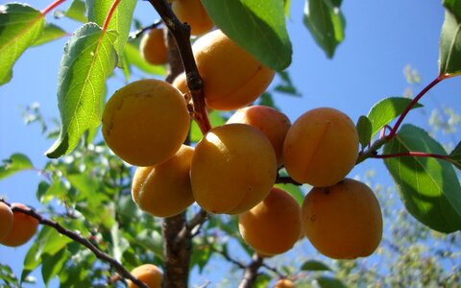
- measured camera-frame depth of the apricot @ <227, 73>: 360 mm
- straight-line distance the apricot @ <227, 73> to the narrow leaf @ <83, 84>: 74 mm
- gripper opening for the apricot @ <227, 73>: 43 mm
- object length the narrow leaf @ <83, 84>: 68 mm
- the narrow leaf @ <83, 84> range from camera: 347 mm
